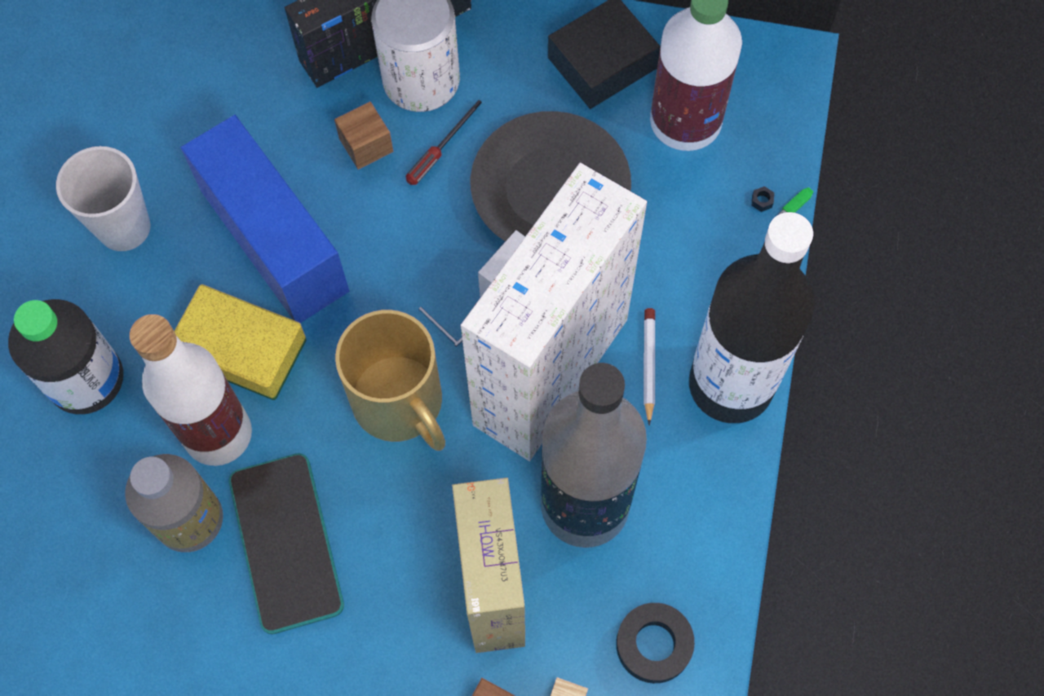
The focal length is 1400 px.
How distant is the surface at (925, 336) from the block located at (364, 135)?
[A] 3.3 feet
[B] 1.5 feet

A

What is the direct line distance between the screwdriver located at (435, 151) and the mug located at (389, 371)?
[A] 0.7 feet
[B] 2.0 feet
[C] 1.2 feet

A

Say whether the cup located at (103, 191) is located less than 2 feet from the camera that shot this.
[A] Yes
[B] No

B

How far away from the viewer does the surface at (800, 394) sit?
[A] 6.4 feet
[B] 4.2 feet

A

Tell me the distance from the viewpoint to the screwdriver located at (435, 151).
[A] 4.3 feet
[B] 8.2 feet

A

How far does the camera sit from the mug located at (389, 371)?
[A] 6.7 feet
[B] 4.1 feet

B

